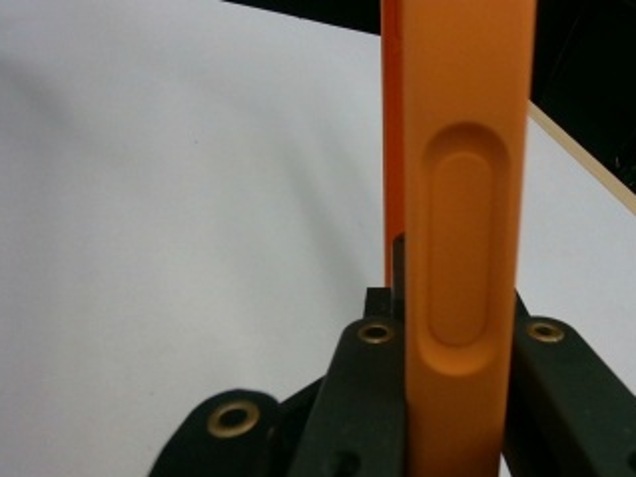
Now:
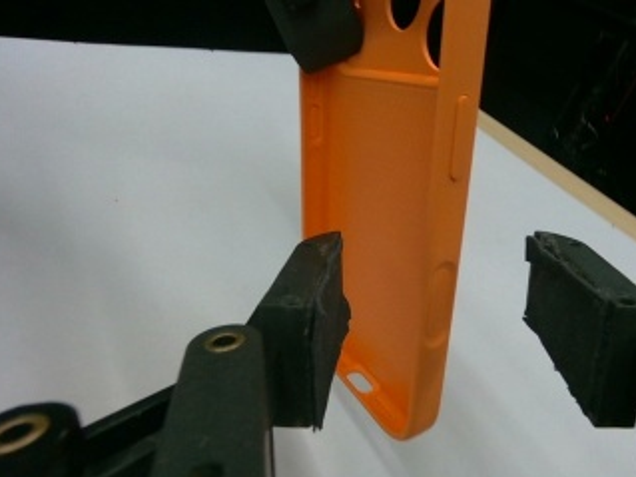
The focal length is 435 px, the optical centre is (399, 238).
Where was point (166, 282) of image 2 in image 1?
[234, 228]
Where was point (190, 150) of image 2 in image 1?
[270, 108]
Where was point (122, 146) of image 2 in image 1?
[207, 92]
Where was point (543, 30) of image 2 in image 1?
[623, 54]
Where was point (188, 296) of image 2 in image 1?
[253, 246]
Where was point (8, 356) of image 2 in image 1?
[82, 268]
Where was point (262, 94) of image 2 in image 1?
[343, 67]
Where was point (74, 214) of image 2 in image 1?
[156, 148]
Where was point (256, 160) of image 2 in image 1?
[331, 128]
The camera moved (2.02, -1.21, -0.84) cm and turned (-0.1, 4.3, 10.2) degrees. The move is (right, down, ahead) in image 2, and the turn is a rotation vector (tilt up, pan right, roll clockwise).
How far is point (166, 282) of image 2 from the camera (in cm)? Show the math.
In image 1: (234, 228)
Lens distortion: small
Corrected for the turn = (234, 228) rotated by (0.1, -4.3, -10.2) degrees = (196, 260)
Disparity in x = 196 − 166 = 30 px
Pixels from centre = 196 − 399 = -203 px
Depth = (focal length × move right − pixels from centre × move ahead) / disparity = (435 × 2.02 − (-203) × (-0.84)) / 30 = (878.7 − 170.52) / 30 = 708.18 / 30 = 23.6 cm
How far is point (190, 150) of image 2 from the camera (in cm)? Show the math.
In image 1: (270, 108)
Lens distortion: small
Corrected for the turn = (270, 108) rotated by (0.1, -4.3, -10.2) degrees = (212, 132)
Disparity in x = 212 − 190 = 22 px
Pixels from centre = 212 − 399 = -187 px
Depth = (focal length × move right − pixels from centre × move ahead) / disparity = (435 × 2.02 − (-187) × (-0.84)) / 22 = (878.7 − 157.08) / 22 = 721.62 / 22 = 32.8 cm
